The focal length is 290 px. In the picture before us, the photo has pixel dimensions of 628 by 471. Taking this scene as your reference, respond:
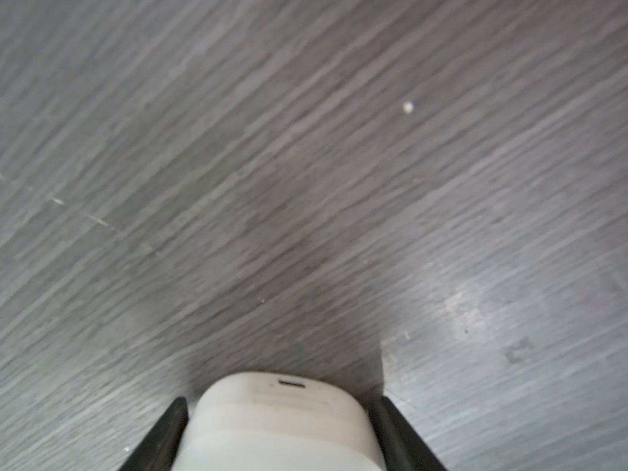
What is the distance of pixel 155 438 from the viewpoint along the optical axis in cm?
6.6

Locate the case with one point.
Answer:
(280, 446)

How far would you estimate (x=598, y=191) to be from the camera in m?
0.083

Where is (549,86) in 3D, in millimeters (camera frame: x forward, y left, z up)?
(75, -53, 32)

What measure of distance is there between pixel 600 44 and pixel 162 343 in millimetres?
134

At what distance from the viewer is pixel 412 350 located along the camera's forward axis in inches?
3.69

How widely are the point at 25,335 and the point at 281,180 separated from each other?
97 millimetres

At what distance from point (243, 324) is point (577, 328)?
10.1 cm

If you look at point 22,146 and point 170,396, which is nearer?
point 22,146

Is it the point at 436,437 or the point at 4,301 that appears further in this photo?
the point at 436,437

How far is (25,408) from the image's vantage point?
0.092 m

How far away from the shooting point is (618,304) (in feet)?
0.305

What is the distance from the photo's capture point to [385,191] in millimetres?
79

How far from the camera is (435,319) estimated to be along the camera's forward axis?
0.091 m

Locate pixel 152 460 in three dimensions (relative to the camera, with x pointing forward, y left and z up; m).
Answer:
(0.060, 0.037, -0.048)

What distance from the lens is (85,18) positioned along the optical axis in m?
0.063
